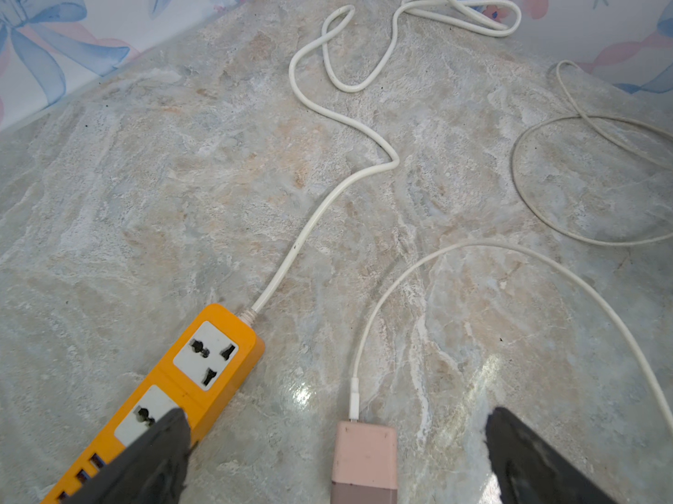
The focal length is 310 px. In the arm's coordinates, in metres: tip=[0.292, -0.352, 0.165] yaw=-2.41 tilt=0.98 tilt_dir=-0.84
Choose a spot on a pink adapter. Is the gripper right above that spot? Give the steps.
Pink adapter: at (364, 465)
Where the gripper would land: (339, 426)
Offset right in the image ≈ 0.016 m
Offset up in the image ≈ -0.021 m
Image right, in the arm's axes = (cos(yaw), sin(yaw)) = (cos(-2.41), sin(-2.41)) = (-0.744, -0.668)
Image up, in the arm's axes = (-sin(yaw), cos(yaw)) = (0.668, -0.744)
Move = offset right * image right + offset up * image up = 0.016 * (-0.744, -0.668) + (-0.021) * (0.668, -0.744) = (-0.026, 0.005) m
New position = tip + move = (0.292, -0.352) + (-0.026, 0.005) = (0.266, -0.347) m
Length of the move = sqrt((-0.026)^2 + 0.005^2) = 0.026 m
Lined up (within 0.02 m)? 0.026 >= 0.02, so no
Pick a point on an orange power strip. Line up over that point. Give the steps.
Orange power strip: at (195, 379)
Where the gripper would land: (339, 426)
Offset right in the image ≈ -0.099 m
Offset up in the image ≈ 0.027 m
Image right, in the arm's axes = (cos(yaw), sin(yaw)) = (cos(-2.41), sin(-2.41)) = (-0.744, -0.668)
Image up, in the arm's axes = (-sin(yaw), cos(yaw)) = (0.668, -0.744)
Move = offset right * image right + offset up * image up = -0.099 * (-0.744, -0.668) + 0.027 * (0.668, -0.744) = (0.092, 0.046) m
New position = tip + move = (0.292, -0.352) + (0.092, 0.046) = (0.384, -0.306) m
Length of the move = sqrt(0.092^2 + 0.046^2) = 0.103 m
Lined up to begin with (within 0.02 m)? 0.103 >= 0.02, so no
